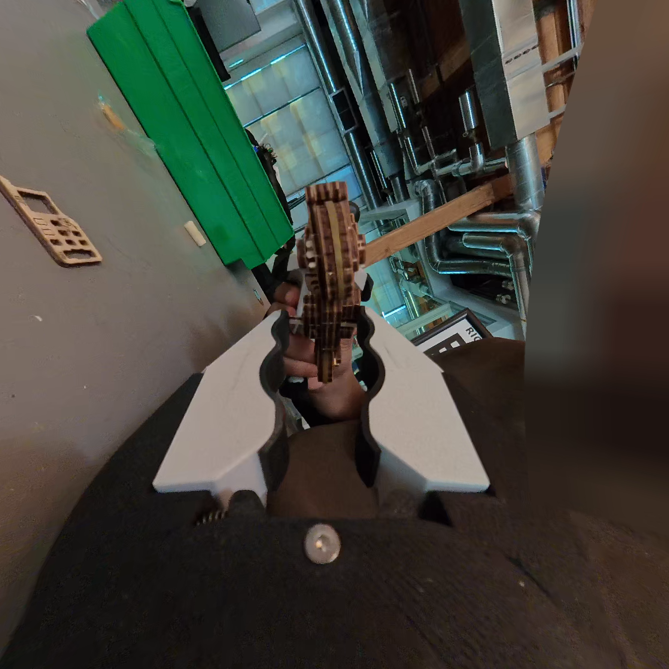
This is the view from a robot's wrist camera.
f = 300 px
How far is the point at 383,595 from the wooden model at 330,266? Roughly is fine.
10 centimetres
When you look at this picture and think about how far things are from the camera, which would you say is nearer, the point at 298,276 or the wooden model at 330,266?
the wooden model at 330,266
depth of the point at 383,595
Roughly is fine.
4 centimetres
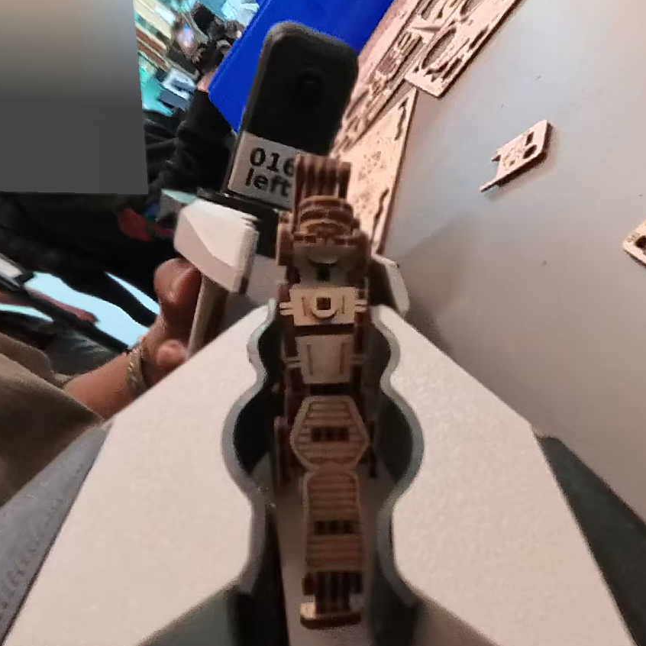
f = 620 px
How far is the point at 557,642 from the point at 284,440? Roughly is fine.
9 centimetres
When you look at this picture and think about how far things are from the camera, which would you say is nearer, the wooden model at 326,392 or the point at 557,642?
the point at 557,642
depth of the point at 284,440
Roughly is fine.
15 centimetres
